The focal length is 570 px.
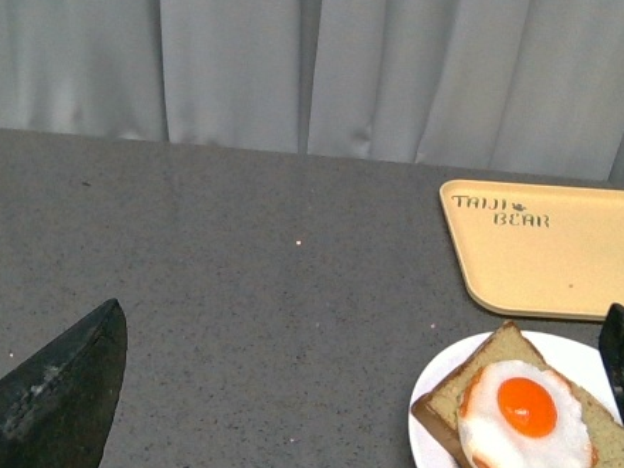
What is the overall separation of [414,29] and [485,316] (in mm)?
339

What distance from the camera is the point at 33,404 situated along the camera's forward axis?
71mm

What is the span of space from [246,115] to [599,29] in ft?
1.398

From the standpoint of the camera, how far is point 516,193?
68.9 cm

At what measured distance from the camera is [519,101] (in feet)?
2.249

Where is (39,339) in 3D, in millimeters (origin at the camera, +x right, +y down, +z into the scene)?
(-219, 85, 452)

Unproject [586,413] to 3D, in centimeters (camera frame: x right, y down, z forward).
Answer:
(17.0, 11.1, 35.2)

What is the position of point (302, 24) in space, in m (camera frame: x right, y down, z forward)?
(-0.011, -0.247, 0.660)

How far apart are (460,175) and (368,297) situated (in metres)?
0.281

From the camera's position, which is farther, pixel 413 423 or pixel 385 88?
pixel 385 88

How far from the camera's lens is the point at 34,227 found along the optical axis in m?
0.577

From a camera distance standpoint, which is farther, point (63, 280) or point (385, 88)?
point (385, 88)

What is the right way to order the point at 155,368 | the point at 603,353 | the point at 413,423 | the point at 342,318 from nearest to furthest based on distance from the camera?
1. the point at 603,353
2. the point at 413,423
3. the point at 155,368
4. the point at 342,318

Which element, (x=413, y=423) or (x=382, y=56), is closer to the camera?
(x=413, y=423)

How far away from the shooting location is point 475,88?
672mm

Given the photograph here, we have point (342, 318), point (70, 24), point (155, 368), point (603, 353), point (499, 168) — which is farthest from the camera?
point (499, 168)

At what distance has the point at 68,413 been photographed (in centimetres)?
7.8

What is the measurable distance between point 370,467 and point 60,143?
22.66 inches

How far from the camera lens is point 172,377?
429 mm

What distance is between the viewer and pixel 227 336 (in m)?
0.468

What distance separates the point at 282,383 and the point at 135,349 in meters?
0.121

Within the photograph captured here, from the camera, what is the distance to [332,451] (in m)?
0.387

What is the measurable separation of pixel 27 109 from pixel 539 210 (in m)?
0.663
